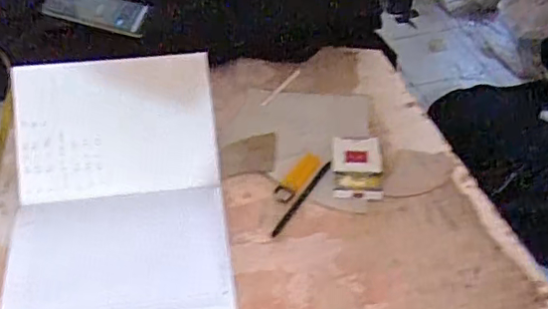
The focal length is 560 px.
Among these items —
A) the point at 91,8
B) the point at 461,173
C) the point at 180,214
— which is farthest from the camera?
the point at 91,8

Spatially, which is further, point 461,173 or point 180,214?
point 461,173

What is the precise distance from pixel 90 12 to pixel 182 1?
6.11 inches

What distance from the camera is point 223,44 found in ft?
3.646

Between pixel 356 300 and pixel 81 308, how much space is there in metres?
0.291

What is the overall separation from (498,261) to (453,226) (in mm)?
62

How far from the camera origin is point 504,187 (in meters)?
1.781

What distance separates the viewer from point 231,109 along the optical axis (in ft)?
2.622

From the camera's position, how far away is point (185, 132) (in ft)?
2.383

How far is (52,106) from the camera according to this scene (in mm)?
667

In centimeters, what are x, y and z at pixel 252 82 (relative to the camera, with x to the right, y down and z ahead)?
(-3.5, -10.5, 82.7)

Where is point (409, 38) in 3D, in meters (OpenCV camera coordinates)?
(0.554, -0.479, 2.415)

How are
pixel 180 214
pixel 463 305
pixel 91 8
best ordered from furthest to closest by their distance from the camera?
pixel 91 8
pixel 180 214
pixel 463 305

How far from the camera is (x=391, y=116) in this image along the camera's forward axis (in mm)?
801

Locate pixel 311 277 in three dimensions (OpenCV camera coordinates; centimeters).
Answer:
(4.0, 13.6, 61.4)

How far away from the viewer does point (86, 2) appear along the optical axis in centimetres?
91.3

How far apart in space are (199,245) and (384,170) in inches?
9.90

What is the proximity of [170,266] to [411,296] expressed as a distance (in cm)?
26.1

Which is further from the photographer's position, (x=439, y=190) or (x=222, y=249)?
(x=439, y=190)

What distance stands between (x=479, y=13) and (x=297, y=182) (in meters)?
2.020

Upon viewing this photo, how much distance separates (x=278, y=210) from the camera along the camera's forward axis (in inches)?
26.75

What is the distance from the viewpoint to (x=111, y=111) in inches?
27.21

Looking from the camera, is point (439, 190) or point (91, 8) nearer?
point (439, 190)
